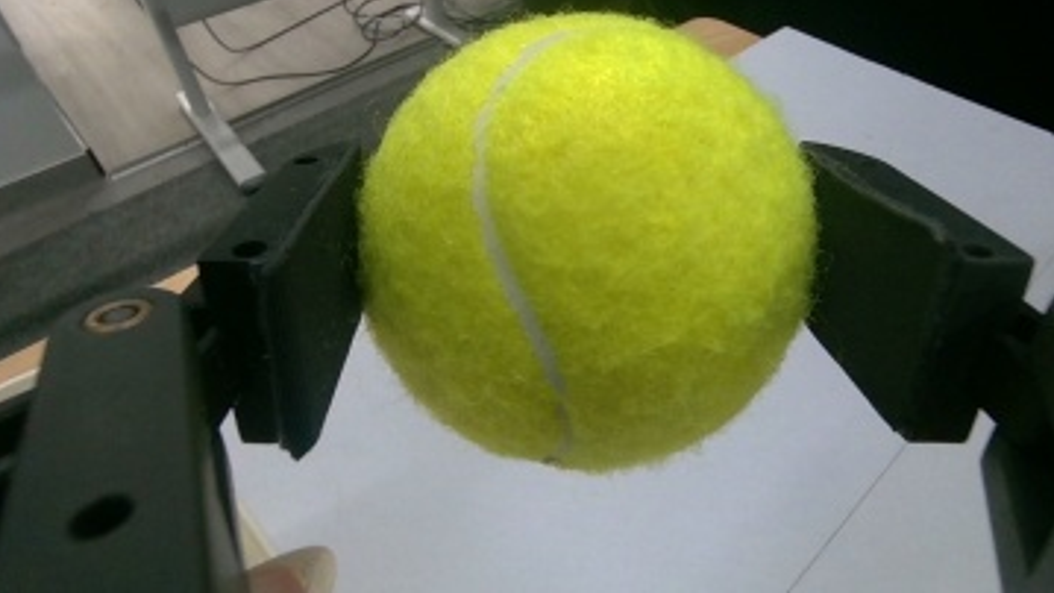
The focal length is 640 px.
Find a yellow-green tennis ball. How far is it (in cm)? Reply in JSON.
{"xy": [585, 198], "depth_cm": 7.8}
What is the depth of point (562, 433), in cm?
8.6
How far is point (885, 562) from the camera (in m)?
0.286
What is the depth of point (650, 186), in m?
0.078
